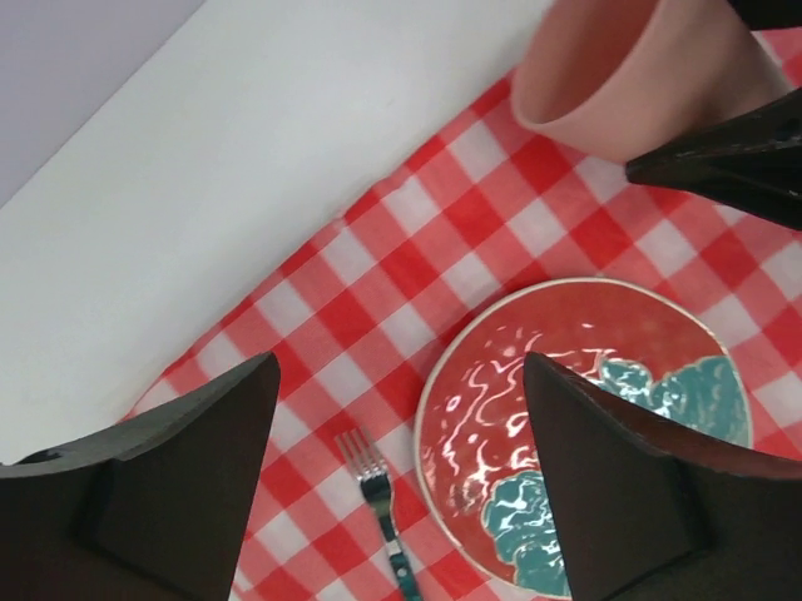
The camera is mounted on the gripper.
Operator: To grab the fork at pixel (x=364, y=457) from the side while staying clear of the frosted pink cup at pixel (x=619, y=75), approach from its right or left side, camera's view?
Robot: left
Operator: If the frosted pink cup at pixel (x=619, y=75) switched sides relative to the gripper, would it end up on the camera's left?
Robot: yes
